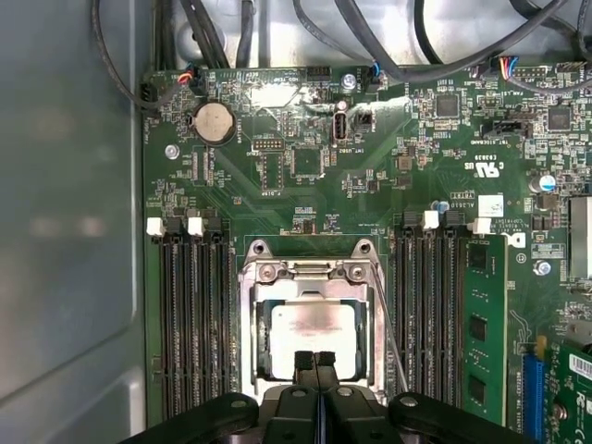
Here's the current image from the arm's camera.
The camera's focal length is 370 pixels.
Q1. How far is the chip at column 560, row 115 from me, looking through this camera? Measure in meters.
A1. 0.189 meters

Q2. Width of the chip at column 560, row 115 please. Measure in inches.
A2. 0.5 inches

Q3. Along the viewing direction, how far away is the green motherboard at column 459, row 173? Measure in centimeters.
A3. 19.2 centimeters

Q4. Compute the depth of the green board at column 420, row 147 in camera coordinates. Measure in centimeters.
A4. 19.2 centimeters

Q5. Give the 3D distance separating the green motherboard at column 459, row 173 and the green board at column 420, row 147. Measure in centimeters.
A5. 2.4 centimeters

